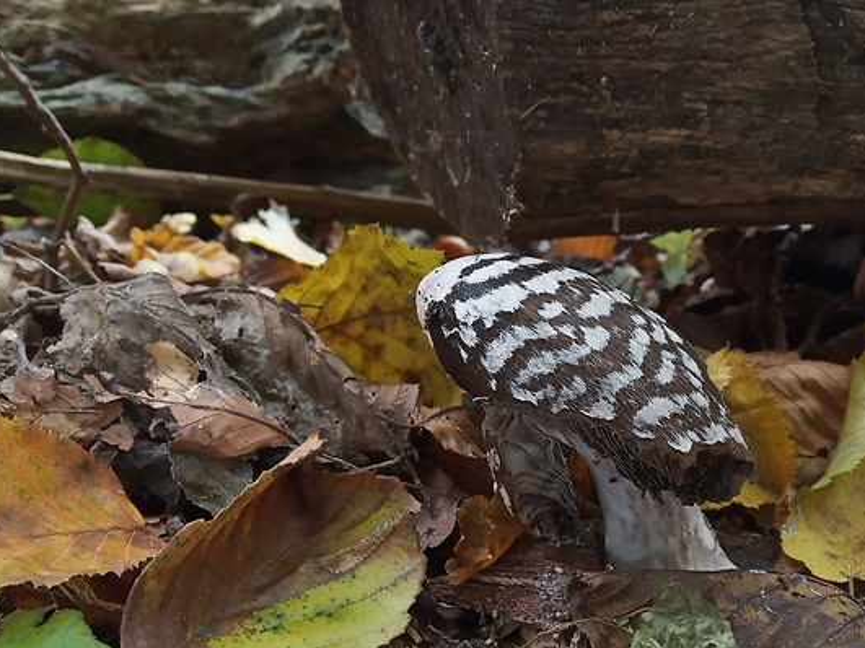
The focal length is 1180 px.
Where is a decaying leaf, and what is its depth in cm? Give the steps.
Position in the image: (292, 373)
Edges: (206, 292), (385, 458)
Size in pixels = √((385 - 206)² + (458 - 292)²) = 244 px
True size ≈ 4.9 cm
Distance = focal length · true size / size in pixels = 1180 · 4.9 / 244 = 23.7 cm
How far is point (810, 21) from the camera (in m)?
0.234
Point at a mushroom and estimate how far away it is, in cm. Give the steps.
Position in the image: (588, 404)
Edges: (445, 264), (732, 564)
Size in pixels = √((732 - 445)² + (564 - 264)²) = 415 px
True size ≈ 6.9 cm
Distance = focal length · true size / size in pixels = 1180 · 6.9 / 415 = 19.6 cm
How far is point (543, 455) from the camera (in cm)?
20.9
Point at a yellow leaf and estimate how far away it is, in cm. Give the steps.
Position in the image: (375, 311)
Edges: (336, 249), (442, 406)
Size in pixels = √((442 - 336)² + (406 - 249)²) = 189 px
True size ≈ 4.1 cm
Distance = focal length · true size / size in pixels = 1180 · 4.1 / 189 = 25.6 cm
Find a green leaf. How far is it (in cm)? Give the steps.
Position in the image: (90, 199)
Edges: (15, 192), (160, 204)
Size in pixels = √((160 - 15)² + (204 - 192)²) = 145 px
True size ≈ 5.0 cm
Distance = focal length · true size / size in pixels = 1180 · 5.0 / 145 = 40.7 cm
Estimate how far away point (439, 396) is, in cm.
25.4
